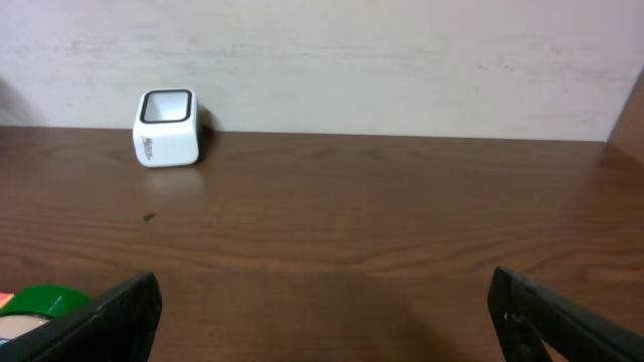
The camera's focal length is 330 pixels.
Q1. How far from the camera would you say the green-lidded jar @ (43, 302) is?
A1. Approximately 20.9 centimeters.

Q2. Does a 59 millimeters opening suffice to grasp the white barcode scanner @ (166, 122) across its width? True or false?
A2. False.

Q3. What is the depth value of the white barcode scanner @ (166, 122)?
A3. 47.6 centimeters from the camera.

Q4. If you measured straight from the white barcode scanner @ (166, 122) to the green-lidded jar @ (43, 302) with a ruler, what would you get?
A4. roughly 31.7 centimeters

